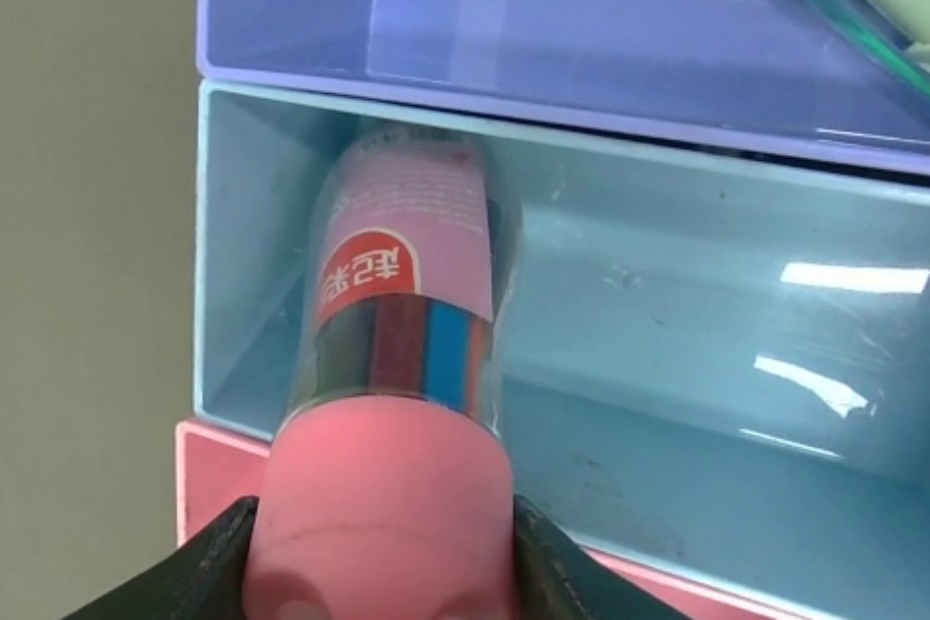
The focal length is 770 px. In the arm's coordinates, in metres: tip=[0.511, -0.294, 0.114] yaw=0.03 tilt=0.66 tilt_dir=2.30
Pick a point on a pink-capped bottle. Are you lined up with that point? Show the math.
Pink-capped bottle: at (378, 514)
Where the gripper would land if lowered straight down: (502, 399)
Offset right in the image ~ 0.016 m (measured parallel to the ground, though from here the point appears left of the landing spot)
Offset up in the image ~ 0.020 m (measured parallel to the ground, though from here the point appears below the landing spot)
Image right, in the arm's axes = (cos(yaw), sin(yaw)) = (cos(0.03), sin(0.03)) = (1.000, 0.030)
Image up, in the arm's axes = (-sin(yaw), cos(yaw)) = (-0.030, 1.000)
Move = offset right * image right + offset up * image up = 0.016 * (1.000, 0.030) + 0.020 * (-0.030, 1.000) = (0.015, 0.020) m
Target = tip + move = (0.511, -0.294) + (0.015, 0.020) = (0.526, -0.274) m
Distance to move = sqrt(0.015**2 + 0.020**2) = 0.025 m
Lined up (within 0.02 m)? 0.025 >= 0.02, so no
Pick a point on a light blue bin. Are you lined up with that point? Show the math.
Light blue bin: at (683, 357)
Where the gripper would land if lowered straight down: (502, 399)
Offset right in the image ~ 0.042 m
Offset up in the image ~ 0.014 m
Image right, in the arm's axes = (cos(yaw), sin(yaw)) = (cos(0.03), sin(0.03)) = (1.000, 0.030)
Image up, in the arm's axes = (-sin(yaw), cos(yaw)) = (-0.030, 1.000)
Move = offset right * image right + offset up * image up = 0.042 * (1.000, 0.030) + 0.014 * (-0.030, 1.000) = (0.042, 0.015) m
Target = tip + move = (0.511, -0.294) + (0.042, 0.015) = (0.553, -0.279) m
Distance to move = sqrt(0.042**2 + 0.015**2) = 0.045 m
Lined up (within 0.02 m)? 0.045 >= 0.02, so no
